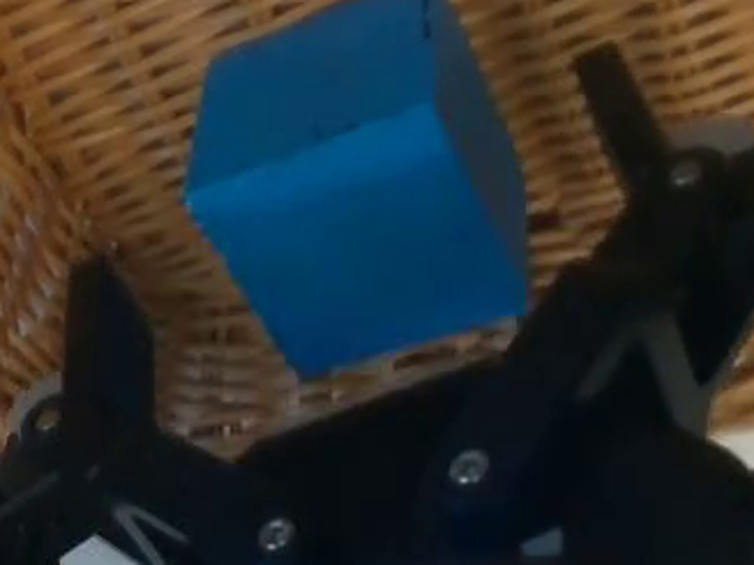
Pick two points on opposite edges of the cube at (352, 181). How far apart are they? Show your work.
Actual size ~ 6.9 cm
Opposite edges: (286, 28), (423, 345)
Apparent size = sqrt((423 - 286)**2 + (345 - 28)**2) = 345 px
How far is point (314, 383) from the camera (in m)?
0.323
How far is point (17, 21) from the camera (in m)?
0.294
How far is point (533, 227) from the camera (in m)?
0.308
